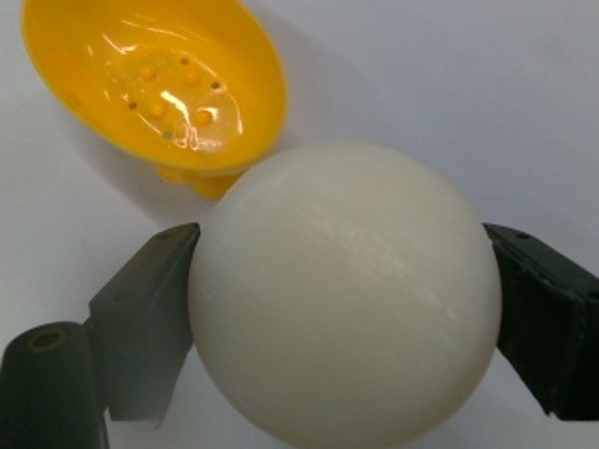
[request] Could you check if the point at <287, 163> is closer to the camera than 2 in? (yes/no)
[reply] no
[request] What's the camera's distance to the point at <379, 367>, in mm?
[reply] 71 mm
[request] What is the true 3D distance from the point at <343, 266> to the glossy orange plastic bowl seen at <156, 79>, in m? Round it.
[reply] 0.14 m
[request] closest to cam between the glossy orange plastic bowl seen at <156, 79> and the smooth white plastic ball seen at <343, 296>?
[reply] the smooth white plastic ball
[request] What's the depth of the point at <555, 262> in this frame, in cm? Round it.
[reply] 8 cm
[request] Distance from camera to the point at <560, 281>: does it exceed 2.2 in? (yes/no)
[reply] yes
